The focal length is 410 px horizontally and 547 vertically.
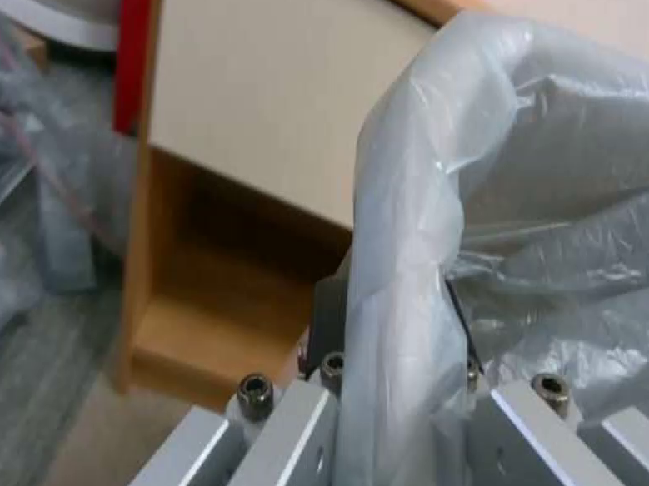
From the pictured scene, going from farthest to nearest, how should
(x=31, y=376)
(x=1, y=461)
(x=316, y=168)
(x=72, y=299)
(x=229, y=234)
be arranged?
(x=229, y=234), (x=72, y=299), (x=31, y=376), (x=1, y=461), (x=316, y=168)

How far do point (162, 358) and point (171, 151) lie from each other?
211mm

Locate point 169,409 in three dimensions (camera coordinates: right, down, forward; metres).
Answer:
(-0.192, 0.155, 0.508)

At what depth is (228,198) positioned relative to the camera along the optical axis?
0.709 meters

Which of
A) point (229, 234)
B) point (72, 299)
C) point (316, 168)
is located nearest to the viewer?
point (316, 168)

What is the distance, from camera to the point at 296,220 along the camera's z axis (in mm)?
738

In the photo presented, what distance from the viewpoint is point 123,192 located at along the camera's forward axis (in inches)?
22.03

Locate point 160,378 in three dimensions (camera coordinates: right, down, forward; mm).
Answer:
(-199, 124, 500)

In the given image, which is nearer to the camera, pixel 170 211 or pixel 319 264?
pixel 170 211

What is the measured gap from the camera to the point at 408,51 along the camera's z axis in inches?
12.27

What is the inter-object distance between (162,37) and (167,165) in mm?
138

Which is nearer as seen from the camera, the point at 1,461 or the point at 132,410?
the point at 1,461

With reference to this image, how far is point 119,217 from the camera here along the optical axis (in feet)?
1.838

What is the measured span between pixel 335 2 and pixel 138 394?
1.360 ft

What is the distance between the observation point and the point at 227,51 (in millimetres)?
315

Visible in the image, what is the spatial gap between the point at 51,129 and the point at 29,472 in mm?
293

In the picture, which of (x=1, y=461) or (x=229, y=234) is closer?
(x=1, y=461)

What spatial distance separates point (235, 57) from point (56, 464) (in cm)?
37.2

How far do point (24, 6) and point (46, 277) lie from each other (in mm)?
559

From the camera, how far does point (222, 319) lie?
54.2cm

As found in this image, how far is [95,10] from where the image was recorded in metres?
0.903

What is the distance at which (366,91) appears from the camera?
326 millimetres

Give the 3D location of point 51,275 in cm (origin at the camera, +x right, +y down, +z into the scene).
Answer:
(-36.2, 3.2, 55.2)
